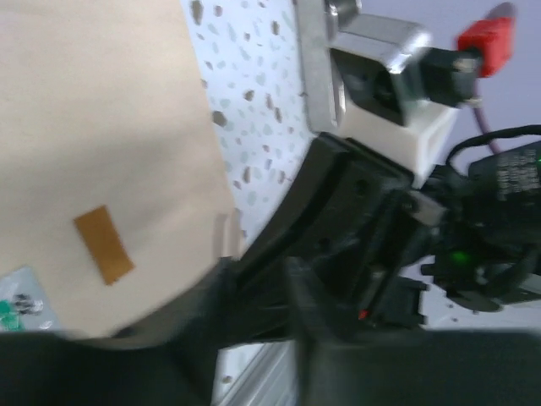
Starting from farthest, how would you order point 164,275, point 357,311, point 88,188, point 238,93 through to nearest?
point 238,93 → point 164,275 → point 88,188 → point 357,311

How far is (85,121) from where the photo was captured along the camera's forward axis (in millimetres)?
227

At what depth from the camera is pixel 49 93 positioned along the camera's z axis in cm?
20.8

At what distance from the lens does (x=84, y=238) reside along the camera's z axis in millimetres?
225

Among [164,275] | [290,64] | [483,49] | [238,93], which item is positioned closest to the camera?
[483,49]

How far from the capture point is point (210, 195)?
0.33m

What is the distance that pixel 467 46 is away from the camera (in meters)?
0.13

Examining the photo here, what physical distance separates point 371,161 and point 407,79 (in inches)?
1.63

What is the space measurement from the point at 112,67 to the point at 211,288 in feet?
0.71

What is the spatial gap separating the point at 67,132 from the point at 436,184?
9.72 inches

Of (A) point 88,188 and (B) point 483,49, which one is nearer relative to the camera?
(B) point 483,49

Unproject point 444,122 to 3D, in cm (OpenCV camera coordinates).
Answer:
(8.0, -4.0, 15.6)

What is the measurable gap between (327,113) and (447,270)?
29.0cm

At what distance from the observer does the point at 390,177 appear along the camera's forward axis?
15.0cm

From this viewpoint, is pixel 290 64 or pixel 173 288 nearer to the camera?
pixel 173 288

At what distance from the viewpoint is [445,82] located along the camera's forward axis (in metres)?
0.14

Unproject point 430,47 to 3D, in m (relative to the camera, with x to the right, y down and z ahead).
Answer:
(0.063, -0.065, 0.134)

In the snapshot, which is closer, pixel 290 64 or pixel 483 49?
pixel 483 49

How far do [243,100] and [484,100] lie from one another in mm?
485

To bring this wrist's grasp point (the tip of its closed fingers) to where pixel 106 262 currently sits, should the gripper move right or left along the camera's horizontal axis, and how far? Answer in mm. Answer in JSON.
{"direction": "left", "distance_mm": 115}

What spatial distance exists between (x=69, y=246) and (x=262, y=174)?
0.756ft

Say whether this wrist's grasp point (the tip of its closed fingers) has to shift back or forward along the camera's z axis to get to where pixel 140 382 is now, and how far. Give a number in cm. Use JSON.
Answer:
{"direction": "back", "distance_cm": 9.8}

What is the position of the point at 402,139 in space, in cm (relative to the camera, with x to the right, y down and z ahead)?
(6.2, -3.2, 16.0)

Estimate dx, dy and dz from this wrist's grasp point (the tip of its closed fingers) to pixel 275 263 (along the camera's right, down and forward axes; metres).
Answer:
(0.008, 0.004, 0.017)

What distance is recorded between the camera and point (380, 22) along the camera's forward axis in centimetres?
14.5

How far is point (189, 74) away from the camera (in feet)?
1.00

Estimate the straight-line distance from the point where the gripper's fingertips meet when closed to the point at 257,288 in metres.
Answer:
0.02
